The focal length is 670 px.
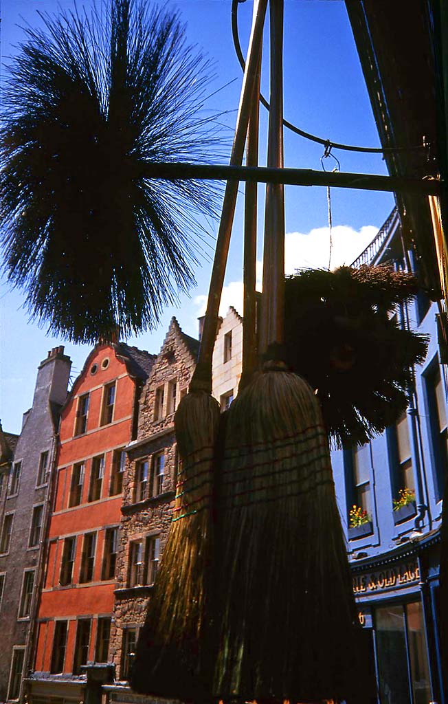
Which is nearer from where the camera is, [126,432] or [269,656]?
[269,656]

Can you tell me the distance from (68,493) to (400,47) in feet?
62.6

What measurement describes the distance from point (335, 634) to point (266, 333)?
24.5 inches

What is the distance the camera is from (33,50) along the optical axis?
5.69 ft

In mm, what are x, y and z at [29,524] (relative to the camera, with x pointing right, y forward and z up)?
(-6336, 21828, -5618)

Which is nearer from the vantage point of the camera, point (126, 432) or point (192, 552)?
point (192, 552)

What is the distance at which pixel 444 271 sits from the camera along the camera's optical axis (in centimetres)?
283

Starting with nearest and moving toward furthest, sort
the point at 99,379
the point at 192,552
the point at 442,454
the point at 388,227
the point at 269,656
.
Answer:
the point at 269,656, the point at 192,552, the point at 442,454, the point at 388,227, the point at 99,379

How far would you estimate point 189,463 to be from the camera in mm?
1502

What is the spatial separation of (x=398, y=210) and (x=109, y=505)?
669 inches

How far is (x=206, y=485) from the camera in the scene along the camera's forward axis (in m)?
1.44

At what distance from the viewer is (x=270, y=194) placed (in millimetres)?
1602

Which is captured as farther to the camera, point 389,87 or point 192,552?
point 389,87

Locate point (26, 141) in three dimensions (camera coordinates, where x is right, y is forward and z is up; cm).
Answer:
(-49, 165, 52)

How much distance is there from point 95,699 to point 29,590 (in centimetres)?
575

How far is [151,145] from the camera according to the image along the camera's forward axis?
170cm

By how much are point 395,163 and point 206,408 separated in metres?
2.23

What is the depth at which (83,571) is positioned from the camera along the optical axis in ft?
63.7

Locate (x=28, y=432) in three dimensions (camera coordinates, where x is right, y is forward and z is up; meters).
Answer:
(-6.85, 23.44, -2.81)

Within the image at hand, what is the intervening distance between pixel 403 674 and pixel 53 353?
681 inches

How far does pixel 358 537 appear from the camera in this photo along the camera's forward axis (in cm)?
1072

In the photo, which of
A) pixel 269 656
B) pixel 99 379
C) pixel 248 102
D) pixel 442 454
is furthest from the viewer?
pixel 99 379

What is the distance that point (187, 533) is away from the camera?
143 cm
